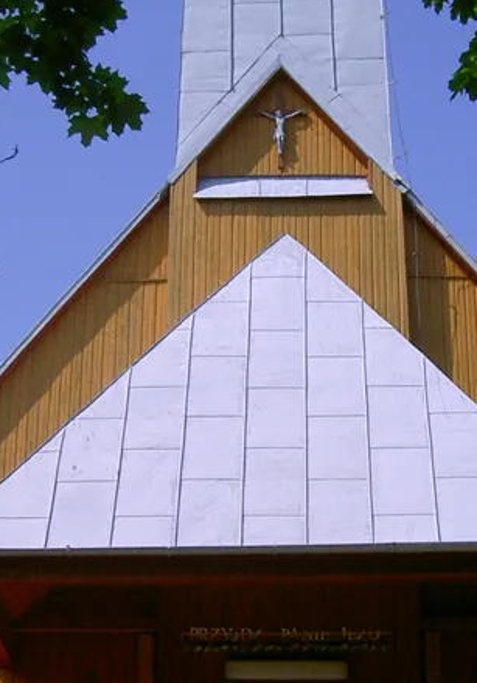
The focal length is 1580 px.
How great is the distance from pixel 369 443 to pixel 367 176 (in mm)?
5515

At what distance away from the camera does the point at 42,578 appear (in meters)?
12.2

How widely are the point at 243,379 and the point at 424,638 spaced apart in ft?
10.7

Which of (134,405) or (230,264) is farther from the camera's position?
(230,264)

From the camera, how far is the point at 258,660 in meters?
14.3

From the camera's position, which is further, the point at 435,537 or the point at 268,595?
the point at 268,595

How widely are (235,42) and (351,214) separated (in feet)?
10.9

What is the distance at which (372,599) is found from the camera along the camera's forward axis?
15188 mm

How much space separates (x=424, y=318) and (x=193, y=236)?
105 inches

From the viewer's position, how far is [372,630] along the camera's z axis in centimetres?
1477

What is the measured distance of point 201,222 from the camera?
683 inches

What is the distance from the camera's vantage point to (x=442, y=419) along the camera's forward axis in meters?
13.0

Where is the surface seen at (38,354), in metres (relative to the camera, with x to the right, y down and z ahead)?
(-2.14, 0.14, 16.88)

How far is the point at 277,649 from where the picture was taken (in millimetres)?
14734

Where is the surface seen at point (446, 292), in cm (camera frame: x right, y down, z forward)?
(226, -53, 1715)

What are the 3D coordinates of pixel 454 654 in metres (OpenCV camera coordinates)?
(2.13, 3.08, 15.45)

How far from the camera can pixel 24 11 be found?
722cm

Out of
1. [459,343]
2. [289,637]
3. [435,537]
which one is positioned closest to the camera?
[435,537]

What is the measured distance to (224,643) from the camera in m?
14.6

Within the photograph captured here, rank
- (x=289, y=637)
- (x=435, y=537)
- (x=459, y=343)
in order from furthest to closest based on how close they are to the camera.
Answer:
1. (x=459, y=343)
2. (x=289, y=637)
3. (x=435, y=537)

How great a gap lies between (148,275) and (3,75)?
10.0 meters

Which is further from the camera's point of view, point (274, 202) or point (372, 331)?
point (274, 202)

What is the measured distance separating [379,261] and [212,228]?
73.5 inches
